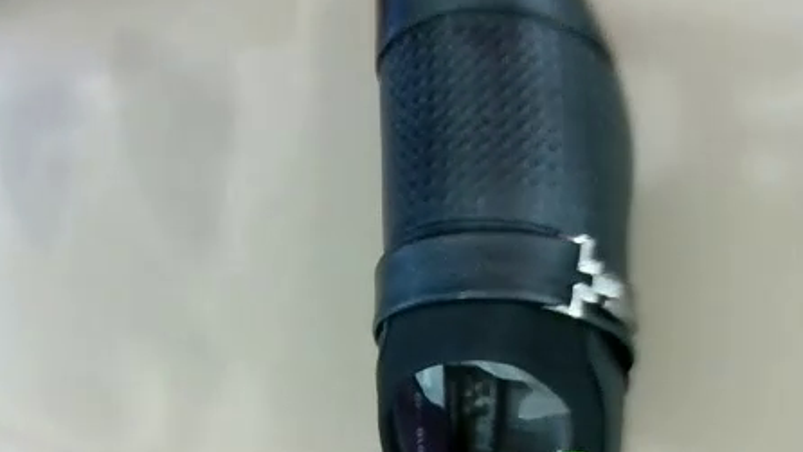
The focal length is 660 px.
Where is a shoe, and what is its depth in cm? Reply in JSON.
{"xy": [503, 202], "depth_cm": 18.8}
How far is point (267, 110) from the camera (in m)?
0.285
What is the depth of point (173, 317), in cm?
33.9
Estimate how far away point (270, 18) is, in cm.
27.1
